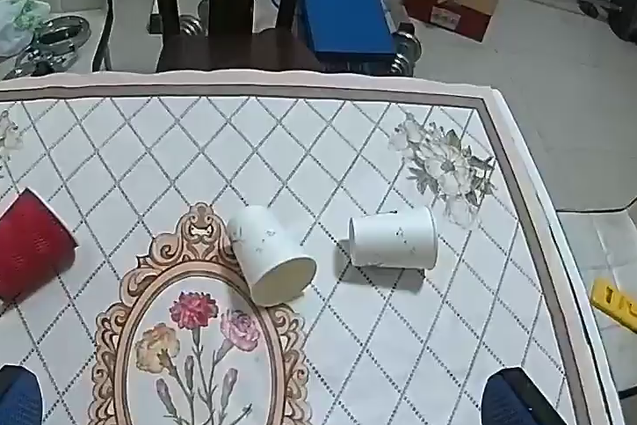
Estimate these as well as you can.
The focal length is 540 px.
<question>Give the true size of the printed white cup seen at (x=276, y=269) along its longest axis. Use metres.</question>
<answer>0.107m</answer>
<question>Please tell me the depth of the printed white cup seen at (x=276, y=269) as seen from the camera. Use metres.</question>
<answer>0.527m</answer>
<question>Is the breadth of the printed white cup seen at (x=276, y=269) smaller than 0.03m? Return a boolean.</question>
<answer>false</answer>
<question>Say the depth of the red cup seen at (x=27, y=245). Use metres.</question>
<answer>0.525m</answer>
